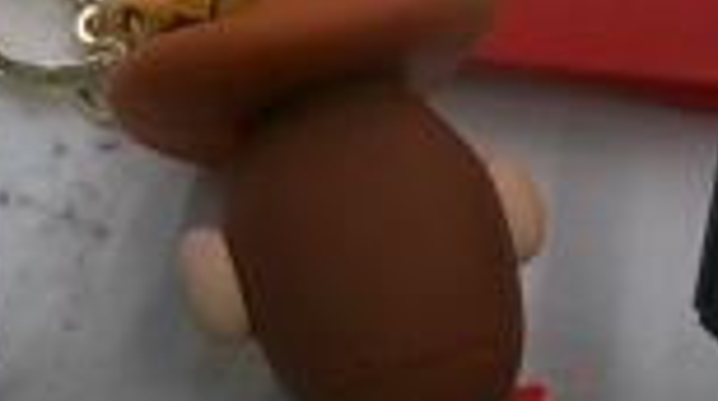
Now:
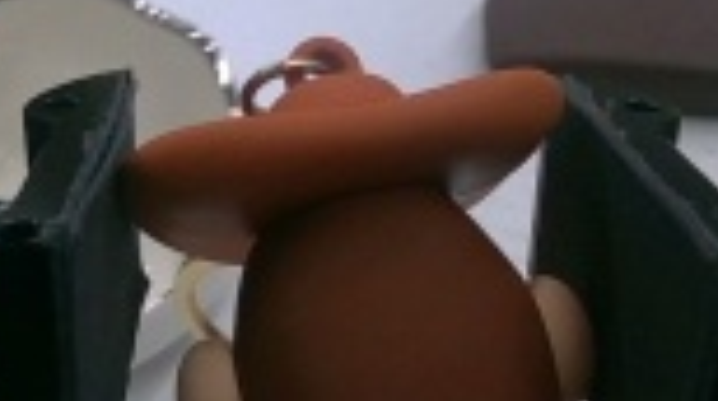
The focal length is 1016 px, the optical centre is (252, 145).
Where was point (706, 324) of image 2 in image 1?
on the gripper
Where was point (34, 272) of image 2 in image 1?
on the gripper
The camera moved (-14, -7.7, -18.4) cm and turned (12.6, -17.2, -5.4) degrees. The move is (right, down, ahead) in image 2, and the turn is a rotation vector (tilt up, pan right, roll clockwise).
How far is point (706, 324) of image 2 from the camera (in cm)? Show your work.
Match in image 1: it moves with the camera, so can't triangulate
Depth by eye ≈ 7.5 cm
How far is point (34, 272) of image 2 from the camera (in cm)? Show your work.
Match in image 1: it moves with the camera, so can't triangulate
Depth by eye ≈ 7.7 cm
